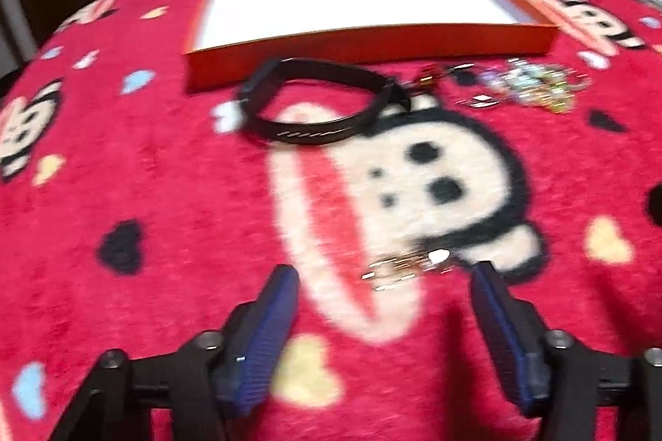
Roughly how long would you say the black wristband is?
Options: 9.6 in | 6.2 in | 4.0 in
Answer: 4.0 in
What's the distance to the orange-rimmed box from the camera position?
Options: 12.3 in | 23.2 in
Answer: 12.3 in
